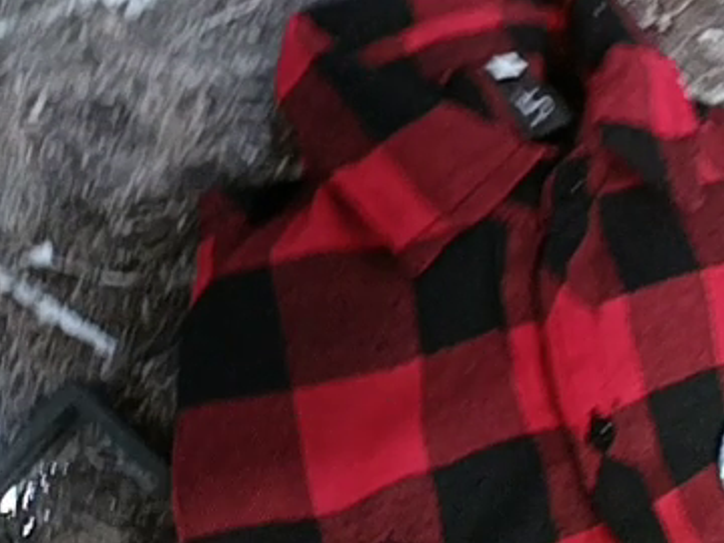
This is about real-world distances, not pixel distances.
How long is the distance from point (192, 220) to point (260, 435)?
84 mm

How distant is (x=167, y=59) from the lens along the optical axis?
24.3cm

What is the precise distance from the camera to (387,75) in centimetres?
21.2

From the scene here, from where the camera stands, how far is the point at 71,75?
0.768 ft

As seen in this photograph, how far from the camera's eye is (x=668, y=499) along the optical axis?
0.713 ft

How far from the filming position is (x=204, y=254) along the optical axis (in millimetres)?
217

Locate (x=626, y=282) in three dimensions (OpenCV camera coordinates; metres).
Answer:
(0.091, 0.004, 0.227)

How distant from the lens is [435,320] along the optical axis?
0.195 m

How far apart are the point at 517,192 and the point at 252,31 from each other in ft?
0.405

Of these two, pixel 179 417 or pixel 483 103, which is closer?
pixel 179 417

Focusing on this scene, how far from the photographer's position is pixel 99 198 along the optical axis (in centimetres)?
22.7

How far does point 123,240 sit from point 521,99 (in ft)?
0.475

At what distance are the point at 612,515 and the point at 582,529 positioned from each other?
11mm

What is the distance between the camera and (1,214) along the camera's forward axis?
0.714ft

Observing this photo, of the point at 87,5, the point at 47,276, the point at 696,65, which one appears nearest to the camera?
the point at 47,276

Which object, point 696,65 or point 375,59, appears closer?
point 375,59

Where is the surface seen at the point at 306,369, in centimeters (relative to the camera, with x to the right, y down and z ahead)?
(-1.5, 2.7, 18.9)

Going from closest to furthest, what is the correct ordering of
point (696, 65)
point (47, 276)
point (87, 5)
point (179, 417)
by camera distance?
1. point (179, 417)
2. point (47, 276)
3. point (87, 5)
4. point (696, 65)

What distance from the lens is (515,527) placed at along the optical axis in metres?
0.205

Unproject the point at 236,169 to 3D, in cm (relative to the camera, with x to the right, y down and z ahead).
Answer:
(-4.4, -3.5, 23.9)

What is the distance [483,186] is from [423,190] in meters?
0.018

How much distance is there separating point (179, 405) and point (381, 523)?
0.068m

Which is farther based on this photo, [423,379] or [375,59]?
[375,59]
